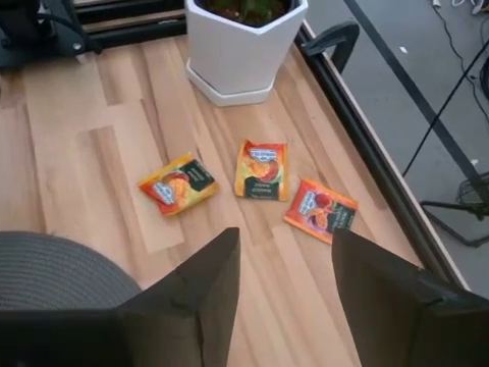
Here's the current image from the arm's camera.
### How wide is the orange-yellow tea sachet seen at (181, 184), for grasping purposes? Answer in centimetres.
6.8cm

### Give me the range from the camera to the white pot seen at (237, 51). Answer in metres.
0.359m

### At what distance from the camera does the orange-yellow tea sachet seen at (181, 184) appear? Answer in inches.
15.3in

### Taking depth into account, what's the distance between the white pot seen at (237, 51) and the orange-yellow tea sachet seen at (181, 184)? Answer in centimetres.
16.2cm

